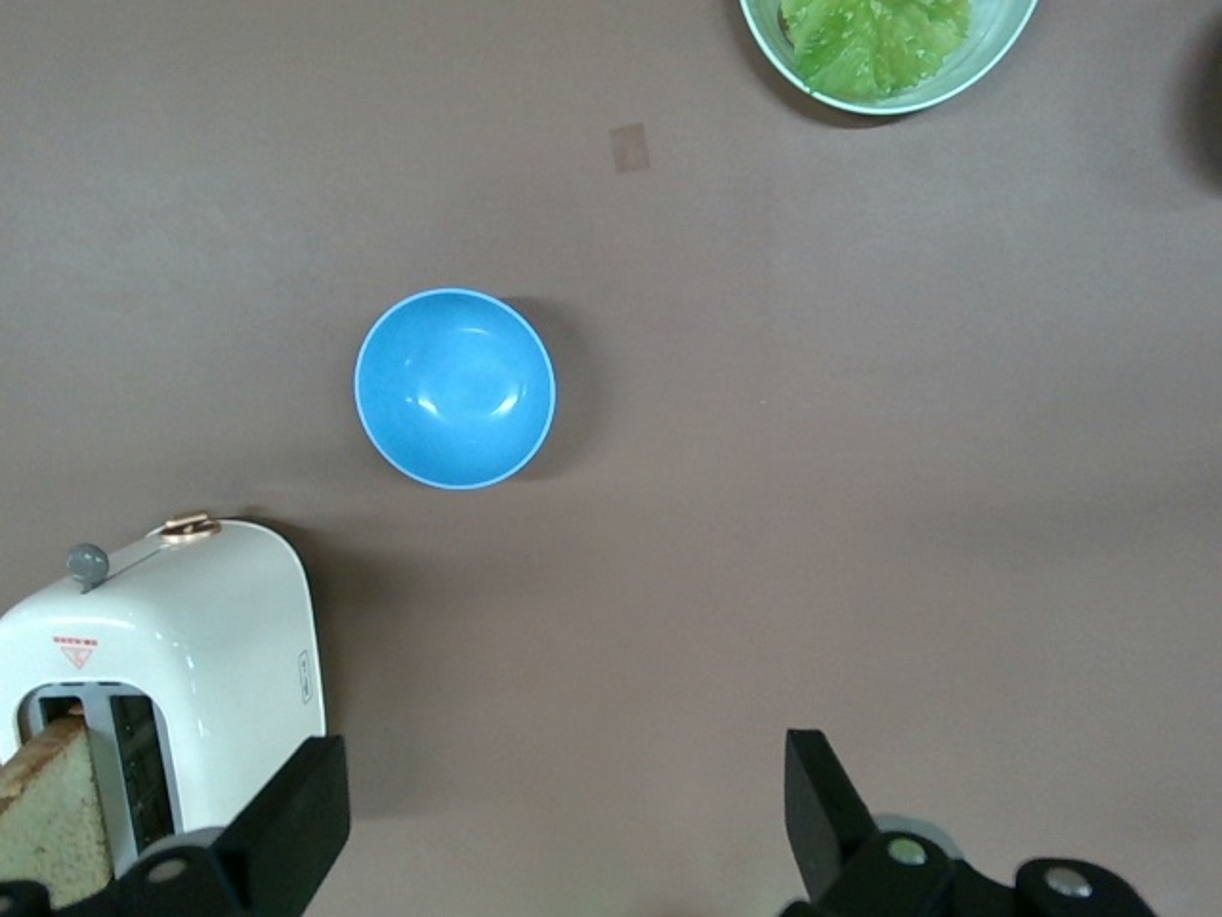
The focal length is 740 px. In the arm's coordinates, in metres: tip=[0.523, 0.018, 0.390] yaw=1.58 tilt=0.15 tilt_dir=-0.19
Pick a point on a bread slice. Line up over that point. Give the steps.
Bread slice: at (50, 803)
Going straight down, the gripper lands at: (618, 426)
Gap right in the picture: about -0.324 m
Gap up in the picture: about -0.179 m
Picture right, in the arm's axes = (cos(yaw), sin(yaw)) = (cos(1.58), sin(1.58)) = (-0.009, 1.000)
Picture up, in the arm's axes = (-sin(yaw), cos(yaw)) = (-1.000, -0.009)
Move = gap right * picture right + gap up * picture up = -0.324 * (-0.009, 1.000) + (-0.179) * (-1.000, -0.009) = (0.182, -0.322) m
Goal = tip + move = (0.523, 0.018) + (0.182, -0.322) = (0.705, -0.304) m
Length of the move = sqrt(0.182^2 + (-0.322)^2) = 0.370 m
Lined up before the move (within 0.02 m)? 0.370 >= 0.02, so no
